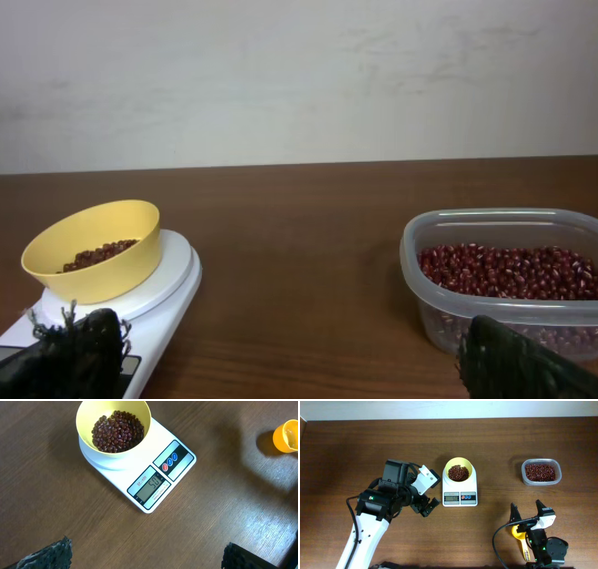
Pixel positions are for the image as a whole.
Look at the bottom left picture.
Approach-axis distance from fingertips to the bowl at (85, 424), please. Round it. It's 23cm.
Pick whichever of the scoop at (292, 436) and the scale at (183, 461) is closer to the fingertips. The scale is nearest.
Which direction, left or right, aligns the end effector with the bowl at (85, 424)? Left, I think.
